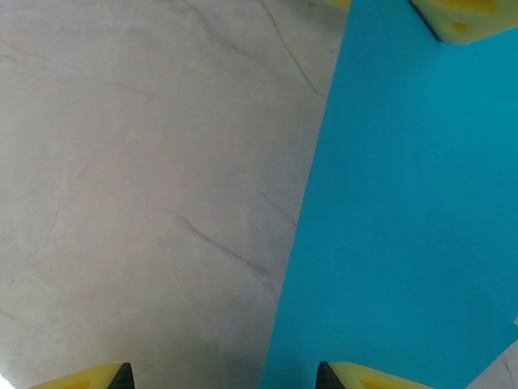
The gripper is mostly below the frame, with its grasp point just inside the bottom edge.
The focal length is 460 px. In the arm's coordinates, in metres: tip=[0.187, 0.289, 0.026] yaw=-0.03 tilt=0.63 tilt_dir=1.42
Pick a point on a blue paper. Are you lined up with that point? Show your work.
Blue paper: at (448, 204)
Where the gripper would land, going straight down: (218, 371)
Gap right in the image ≈ 0.059 m
Gap up in the image ≈ 0.041 m
Image right, in the arm's axes = (cos(yaw), sin(yaw)) = (cos(-0.03), sin(-0.03)) = (1.000, -0.030)
Image up, in the arm's axes = (-sin(yaw), cos(yaw)) = (0.030, 1.000)
Move = gap right * image right + gap up * image up = 0.059 * (1.000, -0.030) + 0.041 * (0.030, 1.000) = (0.060, 0.039) m
Goal = tip + move = (0.187, 0.289) + (0.060, 0.039) = (0.247, 0.328) m
Distance to move = sqrt(0.060^2 + 0.039^2) = 0.072 m
Lined up (within 0.02 m)? 0.072 >= 0.02, so no
